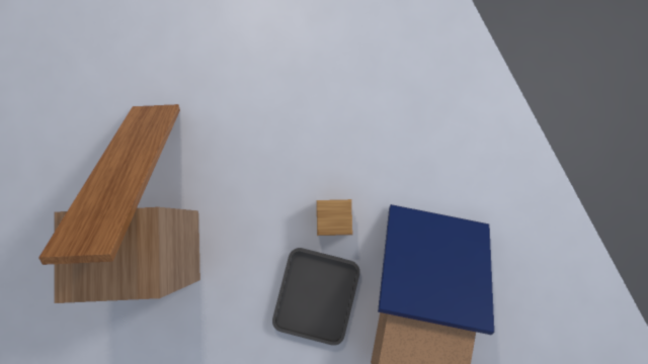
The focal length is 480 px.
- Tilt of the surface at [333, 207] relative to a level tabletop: 0°
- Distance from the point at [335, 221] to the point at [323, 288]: 8.9 cm
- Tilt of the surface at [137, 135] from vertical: 42°
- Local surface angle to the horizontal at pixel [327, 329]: 0°
